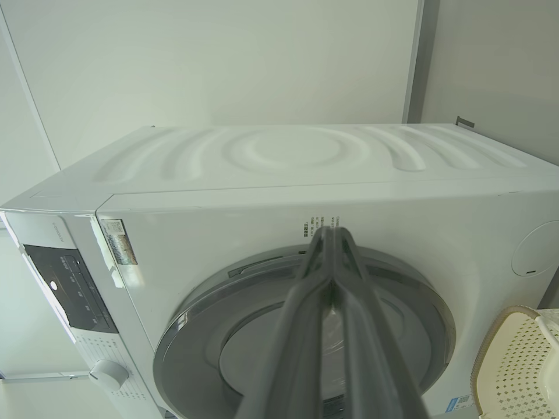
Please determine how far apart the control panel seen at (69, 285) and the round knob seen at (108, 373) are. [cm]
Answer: ~14.9 cm
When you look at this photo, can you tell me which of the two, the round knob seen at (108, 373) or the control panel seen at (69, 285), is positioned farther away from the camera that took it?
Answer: The round knob
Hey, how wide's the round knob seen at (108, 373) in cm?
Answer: ~4.8 cm
